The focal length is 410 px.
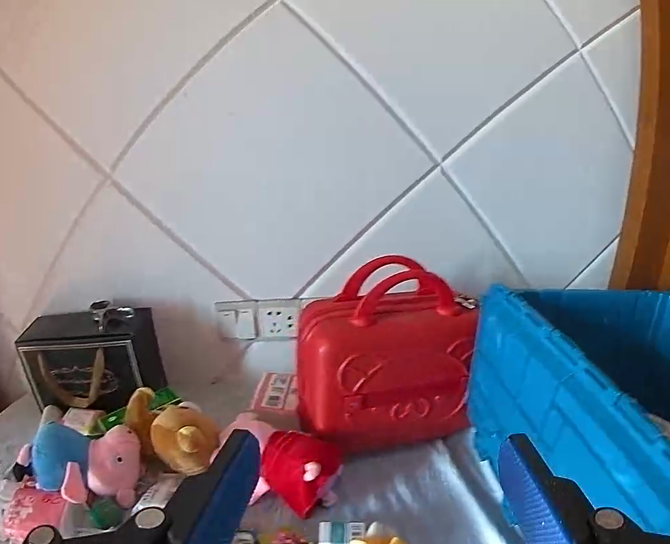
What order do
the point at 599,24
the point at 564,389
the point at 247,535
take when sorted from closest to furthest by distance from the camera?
the point at 564,389, the point at 247,535, the point at 599,24

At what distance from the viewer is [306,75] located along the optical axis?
614 millimetres

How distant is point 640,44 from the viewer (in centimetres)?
57.2

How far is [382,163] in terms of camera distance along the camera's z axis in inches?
26.36

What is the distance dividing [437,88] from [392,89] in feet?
0.255

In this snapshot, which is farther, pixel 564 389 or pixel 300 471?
pixel 300 471

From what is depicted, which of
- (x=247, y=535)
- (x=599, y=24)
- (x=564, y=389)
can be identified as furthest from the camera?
(x=599, y=24)

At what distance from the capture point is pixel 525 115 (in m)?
0.641

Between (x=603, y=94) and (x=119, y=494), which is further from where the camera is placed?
(x=603, y=94)

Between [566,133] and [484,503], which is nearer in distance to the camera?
[484,503]

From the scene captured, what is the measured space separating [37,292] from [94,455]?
17.09 inches

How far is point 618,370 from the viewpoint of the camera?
1.729 ft

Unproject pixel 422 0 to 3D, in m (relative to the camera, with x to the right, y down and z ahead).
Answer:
(0.132, -0.470, 0.571)

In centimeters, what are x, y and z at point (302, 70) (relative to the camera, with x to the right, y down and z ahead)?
(-5.9, -33.4, 61.1)

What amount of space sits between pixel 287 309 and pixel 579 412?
54.2 cm

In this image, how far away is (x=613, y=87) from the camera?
2.013ft

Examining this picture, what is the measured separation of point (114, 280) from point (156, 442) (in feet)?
1.135

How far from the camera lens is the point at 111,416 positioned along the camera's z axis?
0.596 m

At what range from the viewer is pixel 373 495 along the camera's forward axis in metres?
0.516

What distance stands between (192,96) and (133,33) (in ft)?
0.593

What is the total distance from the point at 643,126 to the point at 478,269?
46.7 cm

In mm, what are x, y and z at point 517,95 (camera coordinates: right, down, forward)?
(313, -328, 629)

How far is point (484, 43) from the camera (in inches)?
23.52
